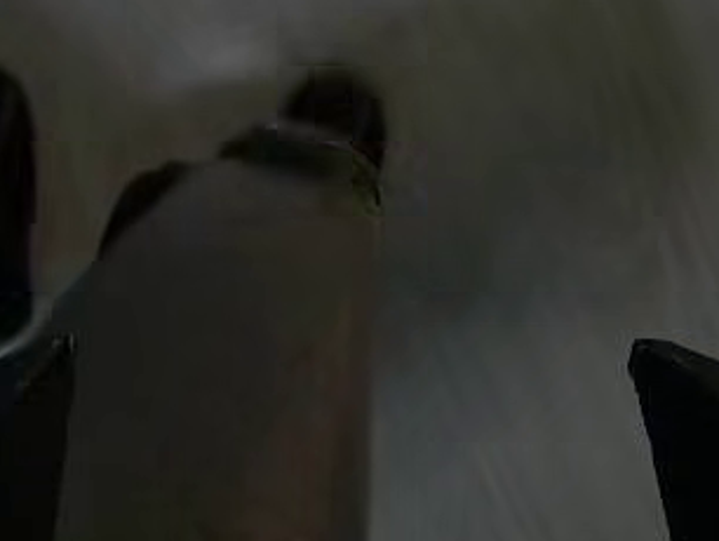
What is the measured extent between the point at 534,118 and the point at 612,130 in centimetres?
4.5

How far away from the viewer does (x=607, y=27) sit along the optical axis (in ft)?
1.827

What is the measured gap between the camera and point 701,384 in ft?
0.332

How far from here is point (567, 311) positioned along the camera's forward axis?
590 millimetres

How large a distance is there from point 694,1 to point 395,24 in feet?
0.554

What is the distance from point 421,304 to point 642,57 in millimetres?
193

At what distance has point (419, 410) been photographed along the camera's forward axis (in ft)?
1.980

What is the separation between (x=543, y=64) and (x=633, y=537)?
0.980ft

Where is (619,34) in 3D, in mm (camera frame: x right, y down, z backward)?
(149, -136, -558)

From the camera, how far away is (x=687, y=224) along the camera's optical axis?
58.0 centimetres

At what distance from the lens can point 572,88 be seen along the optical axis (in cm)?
56.4

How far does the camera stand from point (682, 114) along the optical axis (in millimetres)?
566

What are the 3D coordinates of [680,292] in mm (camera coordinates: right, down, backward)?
(190, 13, -586)

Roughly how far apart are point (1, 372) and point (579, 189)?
0.512 meters

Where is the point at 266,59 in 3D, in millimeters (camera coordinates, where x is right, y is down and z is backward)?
(-56, -126, -565)

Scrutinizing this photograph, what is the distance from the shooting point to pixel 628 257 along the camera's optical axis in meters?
0.583

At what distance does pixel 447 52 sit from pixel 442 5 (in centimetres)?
2.7

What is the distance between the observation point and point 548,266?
58.5 cm
